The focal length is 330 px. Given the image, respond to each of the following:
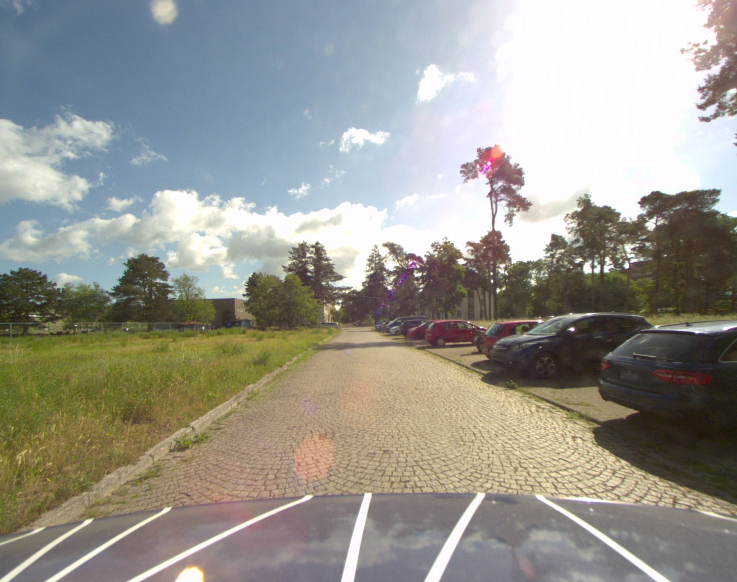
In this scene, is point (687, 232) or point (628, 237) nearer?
point (687, 232)

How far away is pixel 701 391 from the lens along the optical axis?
11.9 ft

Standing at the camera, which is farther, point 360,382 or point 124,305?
point 124,305

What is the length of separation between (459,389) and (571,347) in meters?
3.08

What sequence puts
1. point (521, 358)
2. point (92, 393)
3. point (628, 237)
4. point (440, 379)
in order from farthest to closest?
point (628, 237) → point (440, 379) → point (521, 358) → point (92, 393)

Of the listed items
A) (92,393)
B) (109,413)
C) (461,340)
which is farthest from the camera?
(461,340)

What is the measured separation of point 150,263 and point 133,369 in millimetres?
84566

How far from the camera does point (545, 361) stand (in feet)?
26.5

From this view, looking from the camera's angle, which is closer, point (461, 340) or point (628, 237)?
point (461, 340)

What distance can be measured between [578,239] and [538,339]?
5471cm

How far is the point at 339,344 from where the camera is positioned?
23539 millimetres

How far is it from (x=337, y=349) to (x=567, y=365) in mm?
12896

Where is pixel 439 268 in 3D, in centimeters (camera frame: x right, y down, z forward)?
(1545, -447, 7310)

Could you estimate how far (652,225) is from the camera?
54.5 metres

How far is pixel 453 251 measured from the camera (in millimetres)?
75975

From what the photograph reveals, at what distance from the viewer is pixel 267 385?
9.21 meters

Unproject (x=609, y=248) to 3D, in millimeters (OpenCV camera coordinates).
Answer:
(39976, -6740, 56382)

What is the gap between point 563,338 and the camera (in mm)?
8237

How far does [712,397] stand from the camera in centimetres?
336

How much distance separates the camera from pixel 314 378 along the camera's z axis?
9.83 meters

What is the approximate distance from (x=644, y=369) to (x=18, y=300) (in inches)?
4262

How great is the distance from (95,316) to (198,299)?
24532mm

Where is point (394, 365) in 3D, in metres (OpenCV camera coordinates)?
(0.92, 2.66, 11.57)
